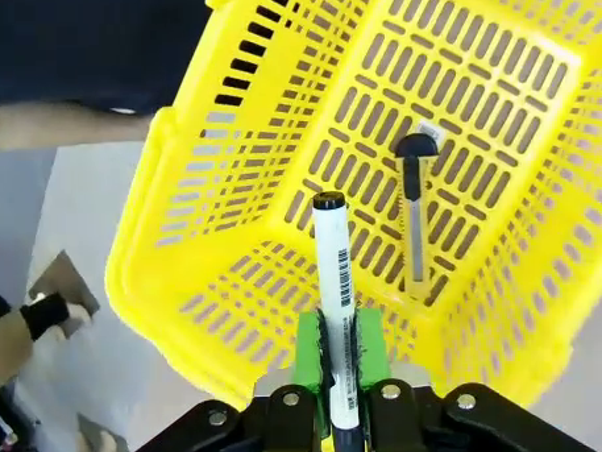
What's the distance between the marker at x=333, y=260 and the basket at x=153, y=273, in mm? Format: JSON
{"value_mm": 221}
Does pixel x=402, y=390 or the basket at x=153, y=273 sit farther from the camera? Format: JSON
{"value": "basket at x=153, y=273"}
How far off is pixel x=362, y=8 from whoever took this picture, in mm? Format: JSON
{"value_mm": 362}
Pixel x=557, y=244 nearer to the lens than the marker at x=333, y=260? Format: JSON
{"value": false}
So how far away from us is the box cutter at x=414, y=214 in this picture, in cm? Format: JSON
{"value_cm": 39.6}
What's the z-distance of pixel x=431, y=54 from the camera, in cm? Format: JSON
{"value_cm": 37.5}
